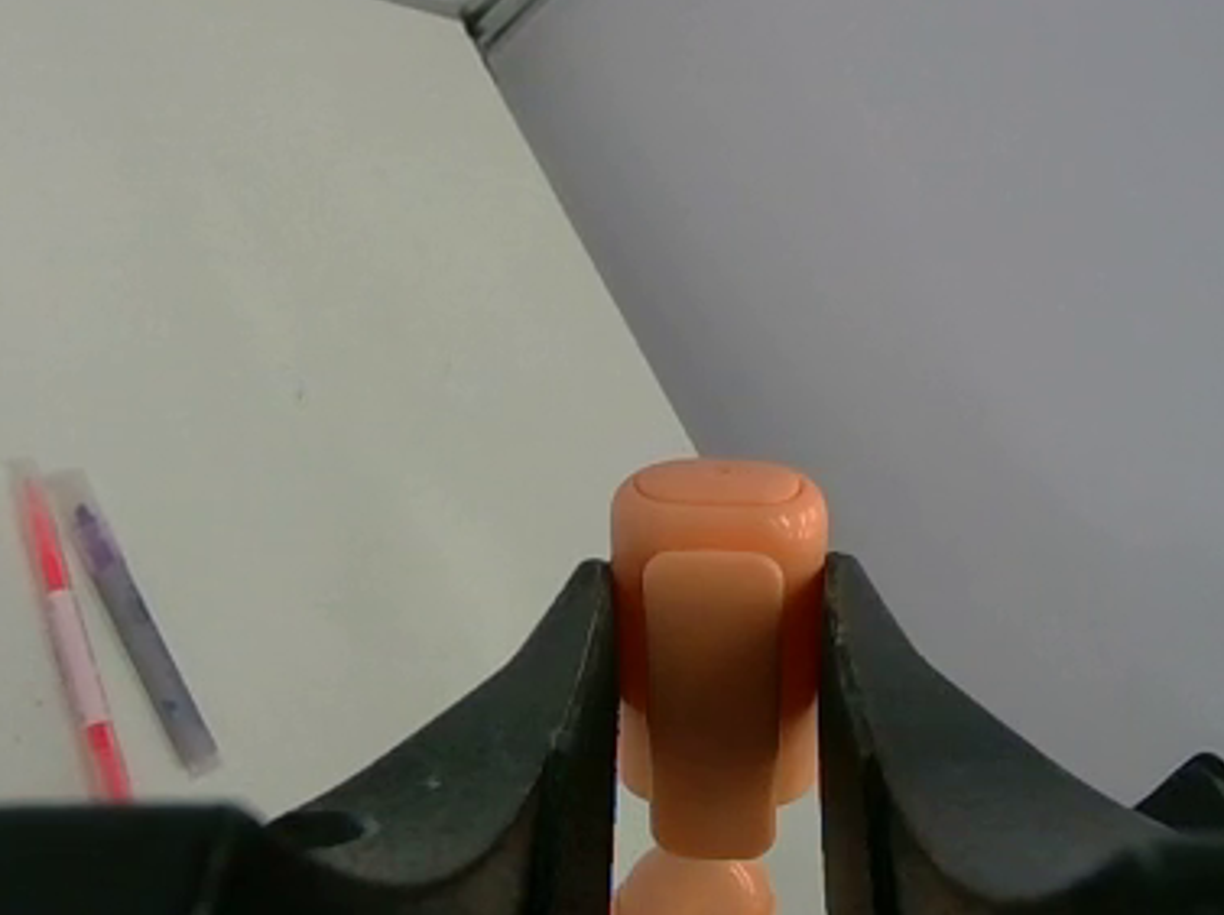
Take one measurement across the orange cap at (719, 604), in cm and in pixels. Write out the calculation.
Actual span: about 4.5 cm
Opposite edges: (719, 462), (719, 858)
Apparent span = 858 - 462 = 396 px
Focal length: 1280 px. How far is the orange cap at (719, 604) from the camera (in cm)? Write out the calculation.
Distance from the camera = focal length * actual span / apparent span = 1280 * 4.5 / 396 = 14.5 cm
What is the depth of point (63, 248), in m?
0.51
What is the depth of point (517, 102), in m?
0.94
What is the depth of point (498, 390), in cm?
68.2
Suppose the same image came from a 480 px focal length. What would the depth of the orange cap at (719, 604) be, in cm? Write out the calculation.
Distance from the camera = focal length * actual span / apparent span = 480 * 4.5 / 396 = 5.5 cm
